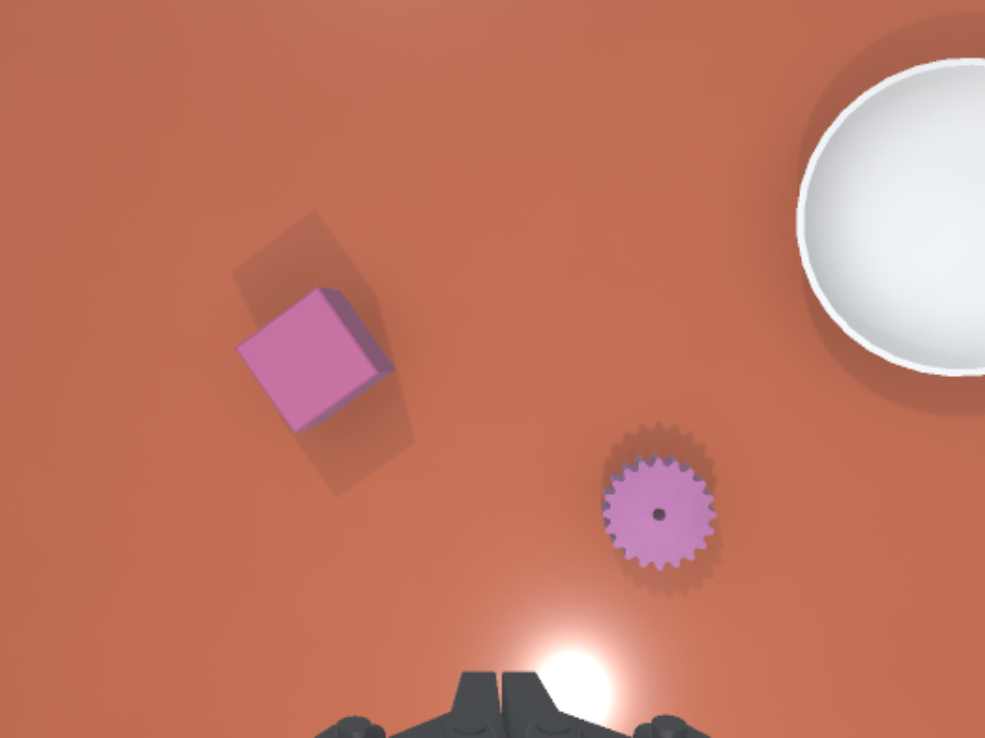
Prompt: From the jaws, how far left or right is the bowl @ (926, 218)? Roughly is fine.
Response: 8 inches to the right.

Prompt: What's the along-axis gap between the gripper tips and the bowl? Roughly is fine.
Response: About 12 inches along the axis.

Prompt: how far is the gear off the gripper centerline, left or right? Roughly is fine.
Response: I'd say 4 inches to the right.

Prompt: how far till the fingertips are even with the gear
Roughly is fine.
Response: That'd be 11 inches.

